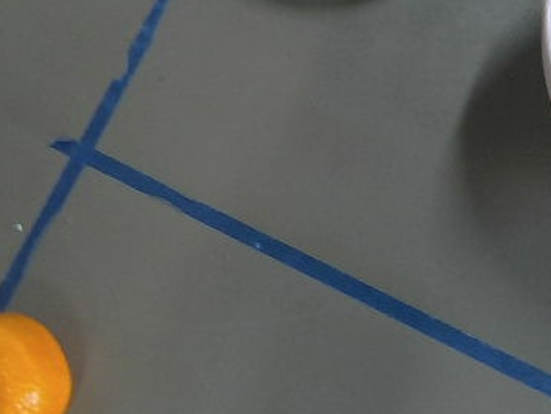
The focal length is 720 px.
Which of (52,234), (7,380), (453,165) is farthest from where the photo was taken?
(52,234)

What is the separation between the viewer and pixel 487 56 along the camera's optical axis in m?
0.385

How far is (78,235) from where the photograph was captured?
16.02 inches

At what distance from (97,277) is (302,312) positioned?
0.373 feet

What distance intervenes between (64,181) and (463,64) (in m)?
0.231

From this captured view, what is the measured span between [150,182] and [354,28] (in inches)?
5.63

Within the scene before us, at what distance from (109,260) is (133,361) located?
55mm

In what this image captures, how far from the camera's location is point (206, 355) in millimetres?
390

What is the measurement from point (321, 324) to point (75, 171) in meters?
0.161

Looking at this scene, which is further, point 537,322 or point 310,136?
point 310,136

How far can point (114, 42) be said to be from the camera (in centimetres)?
41.6

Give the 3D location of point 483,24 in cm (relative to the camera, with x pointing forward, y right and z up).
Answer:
(38.7, 11.5, 10.2)

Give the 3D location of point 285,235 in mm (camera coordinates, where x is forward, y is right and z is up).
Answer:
(391, 6, -15)

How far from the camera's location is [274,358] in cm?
38.5

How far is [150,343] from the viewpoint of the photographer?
0.395 metres

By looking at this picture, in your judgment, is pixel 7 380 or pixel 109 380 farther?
pixel 109 380

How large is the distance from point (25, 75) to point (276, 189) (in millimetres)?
162

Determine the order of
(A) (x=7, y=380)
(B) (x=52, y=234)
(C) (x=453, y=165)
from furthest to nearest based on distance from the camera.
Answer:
(B) (x=52, y=234), (C) (x=453, y=165), (A) (x=7, y=380)

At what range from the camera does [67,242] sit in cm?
40.8

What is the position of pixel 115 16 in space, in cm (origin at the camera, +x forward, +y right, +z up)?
(41.8, -9.3, 11.1)

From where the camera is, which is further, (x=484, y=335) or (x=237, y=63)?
(x=237, y=63)

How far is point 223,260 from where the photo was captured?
394 mm

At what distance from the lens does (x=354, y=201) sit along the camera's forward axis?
1.271 ft
